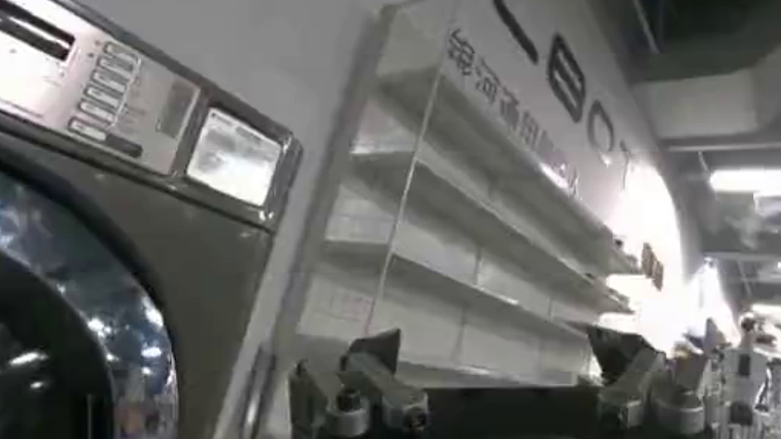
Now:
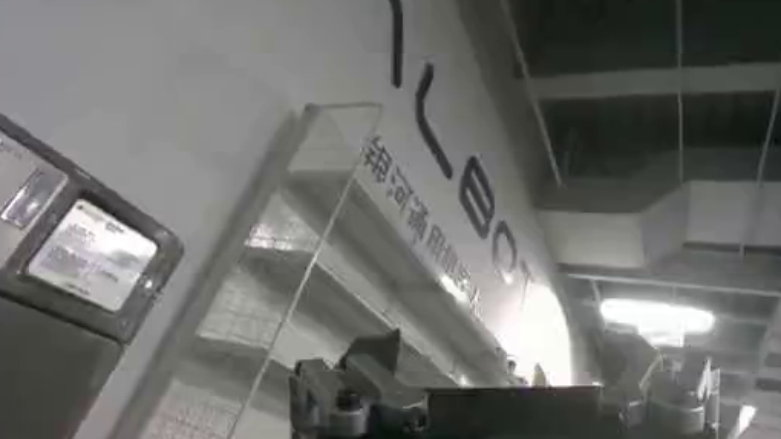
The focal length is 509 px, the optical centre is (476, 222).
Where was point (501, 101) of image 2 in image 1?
out of view
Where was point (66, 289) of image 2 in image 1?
[221, 190]
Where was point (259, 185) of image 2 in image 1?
[353, 94]
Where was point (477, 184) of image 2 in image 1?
[564, 64]
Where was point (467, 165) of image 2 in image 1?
[553, 46]
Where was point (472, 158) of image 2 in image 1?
[557, 37]
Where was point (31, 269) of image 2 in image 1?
[190, 172]
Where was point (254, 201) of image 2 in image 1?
[352, 108]
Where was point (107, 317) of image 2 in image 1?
[254, 211]
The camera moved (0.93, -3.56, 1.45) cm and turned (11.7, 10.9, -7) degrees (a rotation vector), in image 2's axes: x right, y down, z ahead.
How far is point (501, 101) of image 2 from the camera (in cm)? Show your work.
In image 1: out of view, so can't triangulate
Estimated depth ≈ 407.8 cm
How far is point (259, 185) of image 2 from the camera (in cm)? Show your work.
In image 1: (353, 94)
Lens distortion: small
With the camera's turn undone = (353, 94) rotated by (-11.7, -10.9, 7) degrees = (262, 176)
Shift in y = 176 − 185 = -9 px, too small to triangulate
Estimated depth ≈ 183.9 cm
